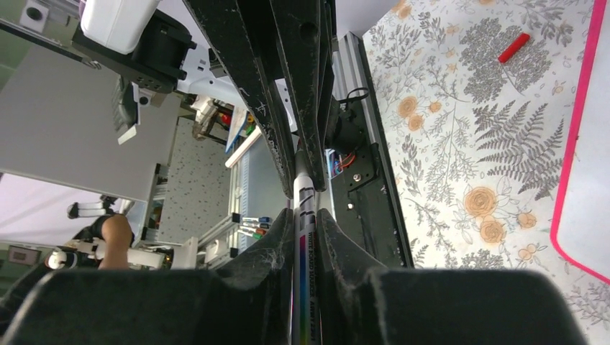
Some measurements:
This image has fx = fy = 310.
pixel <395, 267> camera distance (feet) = 1.5
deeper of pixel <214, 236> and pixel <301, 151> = pixel <214, 236>
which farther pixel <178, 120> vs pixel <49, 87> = pixel <178, 120>
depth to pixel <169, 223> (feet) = 7.0
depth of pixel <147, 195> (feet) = 7.0
